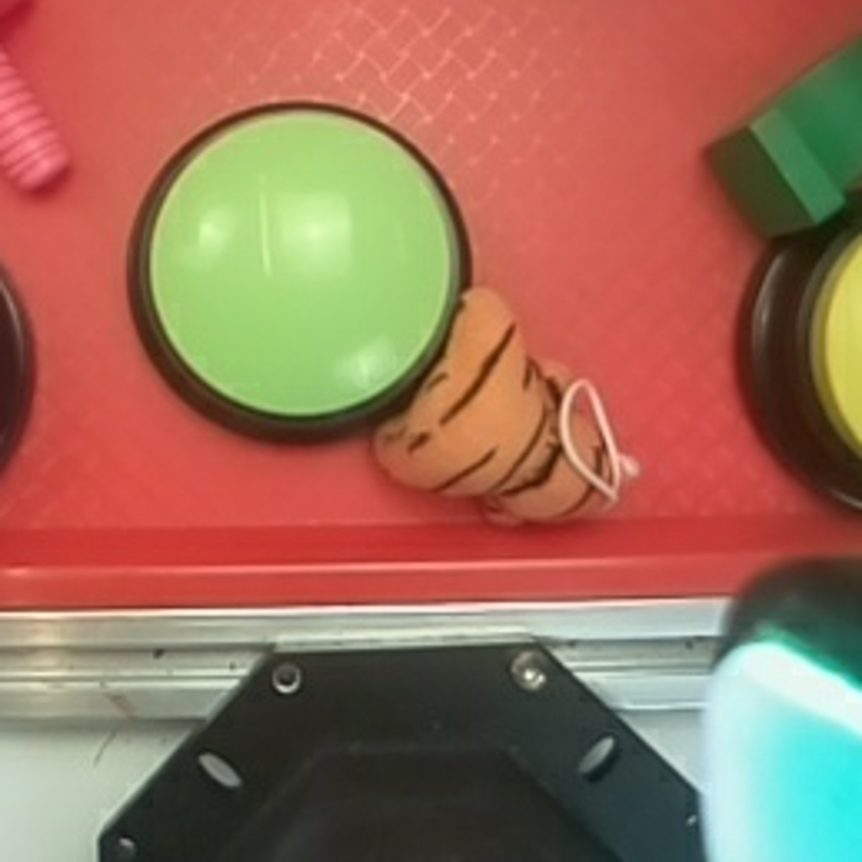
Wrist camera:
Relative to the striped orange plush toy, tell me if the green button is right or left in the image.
left
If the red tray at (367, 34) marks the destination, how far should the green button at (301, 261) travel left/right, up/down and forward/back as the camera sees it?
18 millimetres right / 64 millimetres up / 37 millimetres forward
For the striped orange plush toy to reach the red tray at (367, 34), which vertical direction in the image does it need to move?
up
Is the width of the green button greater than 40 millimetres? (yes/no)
yes
